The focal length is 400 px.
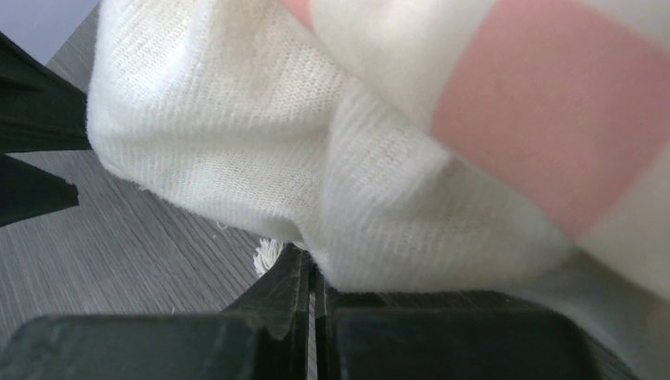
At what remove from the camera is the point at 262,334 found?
0.127ft

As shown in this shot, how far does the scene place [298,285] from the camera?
95mm

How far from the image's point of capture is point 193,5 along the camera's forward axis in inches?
3.06

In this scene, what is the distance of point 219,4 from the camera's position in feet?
0.244

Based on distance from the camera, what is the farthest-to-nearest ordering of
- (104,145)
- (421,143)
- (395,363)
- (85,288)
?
(85,288), (104,145), (421,143), (395,363)

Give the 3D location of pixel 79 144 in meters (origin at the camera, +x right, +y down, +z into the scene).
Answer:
(-0.101, -0.018, 0.156)

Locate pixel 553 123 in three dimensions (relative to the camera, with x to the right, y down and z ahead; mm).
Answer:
(29, -9, 54)

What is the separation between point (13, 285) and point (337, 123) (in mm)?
295

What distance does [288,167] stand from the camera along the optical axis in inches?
3.21

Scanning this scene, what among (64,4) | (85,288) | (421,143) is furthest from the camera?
(64,4)

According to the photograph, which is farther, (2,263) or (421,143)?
(2,263)

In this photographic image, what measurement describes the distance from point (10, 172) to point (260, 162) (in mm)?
178

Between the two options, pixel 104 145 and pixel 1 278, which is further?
pixel 1 278

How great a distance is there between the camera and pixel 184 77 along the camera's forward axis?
0.077 m

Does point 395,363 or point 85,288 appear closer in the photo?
point 395,363

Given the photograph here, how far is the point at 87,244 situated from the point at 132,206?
39mm

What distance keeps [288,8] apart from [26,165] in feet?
0.643

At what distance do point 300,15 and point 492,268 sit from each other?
0.055 metres

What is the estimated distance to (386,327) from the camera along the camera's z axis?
0.112 ft

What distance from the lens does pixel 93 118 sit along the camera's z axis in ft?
0.299

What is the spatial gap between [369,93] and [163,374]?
2.07 inches

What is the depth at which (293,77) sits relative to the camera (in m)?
0.075

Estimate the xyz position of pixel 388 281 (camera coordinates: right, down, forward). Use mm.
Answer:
(10, 17, 75)
